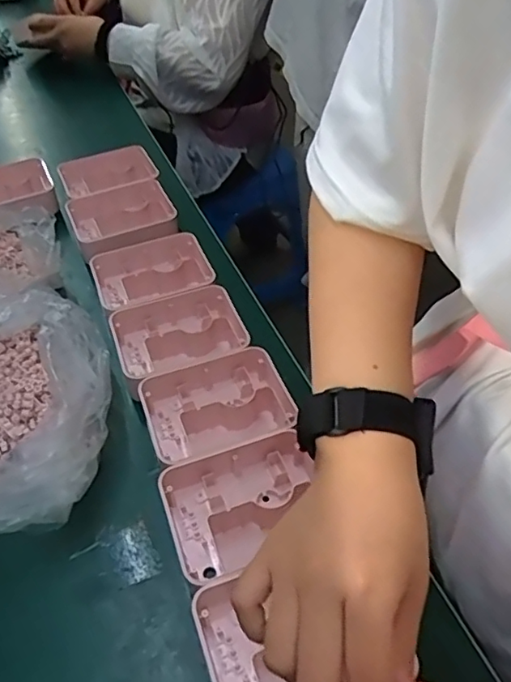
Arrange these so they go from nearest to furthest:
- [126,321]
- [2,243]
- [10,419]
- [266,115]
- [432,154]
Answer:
1. [432,154]
2. [10,419]
3. [126,321]
4. [2,243]
5. [266,115]

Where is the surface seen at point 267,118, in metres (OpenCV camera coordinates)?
(0.024, -0.477, 1.205)

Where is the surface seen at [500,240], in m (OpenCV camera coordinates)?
(0.103, -0.043, 0.247)

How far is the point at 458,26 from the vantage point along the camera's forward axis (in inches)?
9.14

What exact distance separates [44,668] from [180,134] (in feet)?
3.266

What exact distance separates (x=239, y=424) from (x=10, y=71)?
3.207 feet

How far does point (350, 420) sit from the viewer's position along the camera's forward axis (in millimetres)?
302

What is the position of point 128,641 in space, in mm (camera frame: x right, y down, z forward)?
(-94, 220, 419)

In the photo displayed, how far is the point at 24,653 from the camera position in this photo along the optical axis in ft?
1.380

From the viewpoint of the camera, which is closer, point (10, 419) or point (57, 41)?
point (10, 419)

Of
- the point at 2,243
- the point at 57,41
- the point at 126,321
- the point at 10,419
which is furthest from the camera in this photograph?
the point at 57,41

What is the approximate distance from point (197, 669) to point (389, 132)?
0.374 m

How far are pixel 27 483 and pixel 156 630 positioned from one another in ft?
0.475

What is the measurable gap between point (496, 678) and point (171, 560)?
0.245m

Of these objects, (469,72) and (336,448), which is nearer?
(469,72)

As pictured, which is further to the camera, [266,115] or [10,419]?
[266,115]

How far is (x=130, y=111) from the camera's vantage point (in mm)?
981

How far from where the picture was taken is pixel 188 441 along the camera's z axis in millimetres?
522

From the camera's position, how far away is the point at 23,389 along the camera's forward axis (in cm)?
52.9

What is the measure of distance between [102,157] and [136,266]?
0.732ft

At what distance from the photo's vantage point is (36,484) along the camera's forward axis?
1.375 ft

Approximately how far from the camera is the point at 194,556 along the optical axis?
454 mm

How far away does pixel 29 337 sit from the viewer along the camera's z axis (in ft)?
1.916
